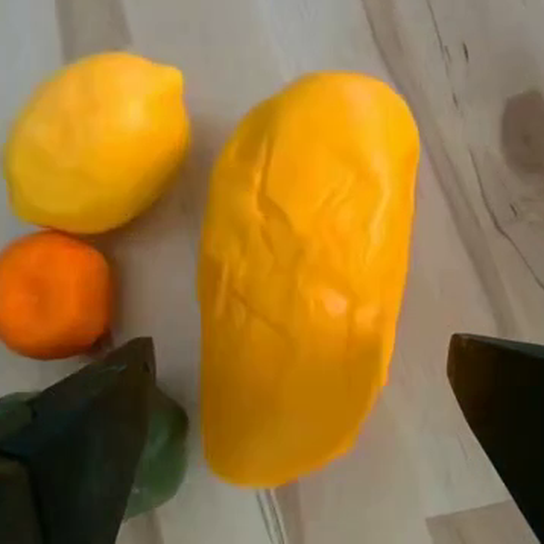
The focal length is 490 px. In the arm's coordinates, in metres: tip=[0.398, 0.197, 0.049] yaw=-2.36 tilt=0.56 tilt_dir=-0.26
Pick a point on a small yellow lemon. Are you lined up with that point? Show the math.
Small yellow lemon: pixel (99, 139)
Where the gripper would land: (314, 353)
Error right in the picture: about -0.064 m
Error up in the picture: about 0.061 m
Picture right, in the arm's axes = (cos(yaw), sin(yaw)) = (cos(-2.36), sin(-2.36)) = (-0.710, -0.704)
Picture up, in the arm's axes = (-sin(yaw), cos(yaw)) = (0.704, -0.710)
Move = error right * picture right + error up * picture up = -0.064 * (-0.710, -0.704) + 0.061 * (0.704, -0.710) = (0.088, 0.002) m
Goal = tip + move = (0.398, 0.197) + (0.088, 0.002) = (0.486, 0.199) m
Distance to move = sqrt(0.088^2 + 0.002^2) = 0.088 m
Lined up (within 0.02 m)? 0.088 >= 0.02, so no
